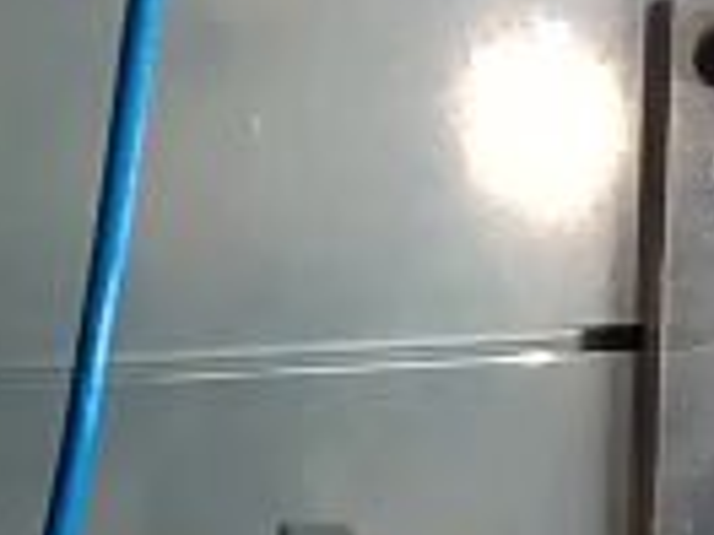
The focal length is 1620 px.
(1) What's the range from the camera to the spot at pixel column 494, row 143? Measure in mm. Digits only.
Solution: 241
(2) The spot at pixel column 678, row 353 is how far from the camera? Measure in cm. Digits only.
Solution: 24.7
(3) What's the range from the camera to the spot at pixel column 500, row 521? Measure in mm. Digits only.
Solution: 249
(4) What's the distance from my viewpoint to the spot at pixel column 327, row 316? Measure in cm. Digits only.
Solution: 23.9
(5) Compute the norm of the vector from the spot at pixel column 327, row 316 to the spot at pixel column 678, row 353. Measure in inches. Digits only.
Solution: 2.0
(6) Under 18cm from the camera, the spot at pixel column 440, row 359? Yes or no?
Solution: No
